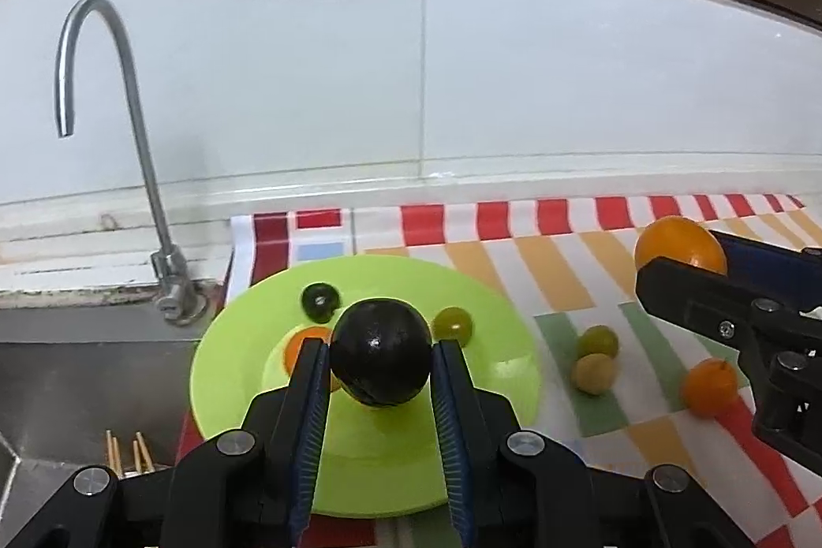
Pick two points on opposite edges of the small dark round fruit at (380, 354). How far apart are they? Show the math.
Physical size ≈ 2.8 cm
Edge pixels: (380, 299), (380, 405)
Apparent size = 405 − 299 = 106 px
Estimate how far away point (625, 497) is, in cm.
6.3
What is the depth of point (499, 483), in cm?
7.0
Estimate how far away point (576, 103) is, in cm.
43.7
